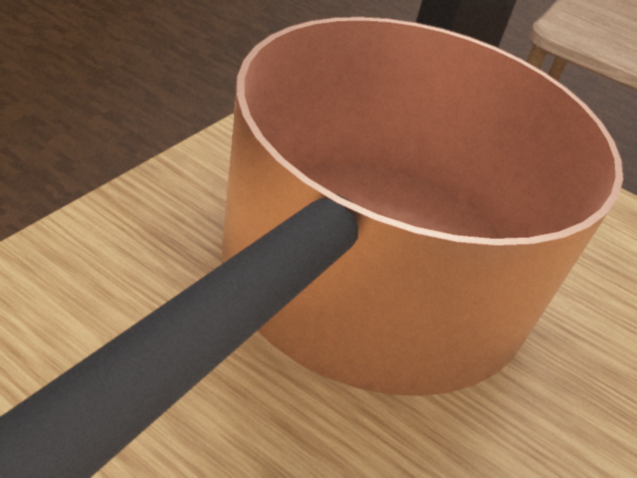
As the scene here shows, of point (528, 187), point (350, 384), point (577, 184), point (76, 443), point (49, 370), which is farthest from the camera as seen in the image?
point (528, 187)

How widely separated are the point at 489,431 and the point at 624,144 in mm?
1803

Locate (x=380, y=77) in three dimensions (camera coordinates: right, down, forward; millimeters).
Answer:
(34, -89, 389)

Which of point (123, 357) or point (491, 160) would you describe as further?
point (491, 160)

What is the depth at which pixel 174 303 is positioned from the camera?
0.184 metres

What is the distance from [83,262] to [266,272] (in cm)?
16.1

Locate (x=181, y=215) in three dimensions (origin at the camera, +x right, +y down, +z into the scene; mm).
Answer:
(-72, -12, 372)

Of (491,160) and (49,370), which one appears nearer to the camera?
(49,370)

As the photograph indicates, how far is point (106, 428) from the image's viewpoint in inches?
5.91

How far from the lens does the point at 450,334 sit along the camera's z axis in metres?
0.284

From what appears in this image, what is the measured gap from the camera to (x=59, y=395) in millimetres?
148

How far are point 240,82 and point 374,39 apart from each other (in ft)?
0.346

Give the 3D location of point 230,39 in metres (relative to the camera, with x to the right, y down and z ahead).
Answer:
(-0.240, -0.544, 1.936)

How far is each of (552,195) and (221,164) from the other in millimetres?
183

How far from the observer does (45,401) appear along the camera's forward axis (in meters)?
0.146

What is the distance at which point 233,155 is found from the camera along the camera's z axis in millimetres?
305

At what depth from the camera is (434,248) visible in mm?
250

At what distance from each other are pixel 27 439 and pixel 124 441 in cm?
2.4

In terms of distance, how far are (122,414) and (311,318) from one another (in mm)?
145

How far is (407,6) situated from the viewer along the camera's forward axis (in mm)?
2319

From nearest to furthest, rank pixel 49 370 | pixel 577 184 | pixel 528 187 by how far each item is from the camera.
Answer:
pixel 49 370, pixel 577 184, pixel 528 187

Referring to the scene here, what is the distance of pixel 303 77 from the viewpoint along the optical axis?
1.207 feet
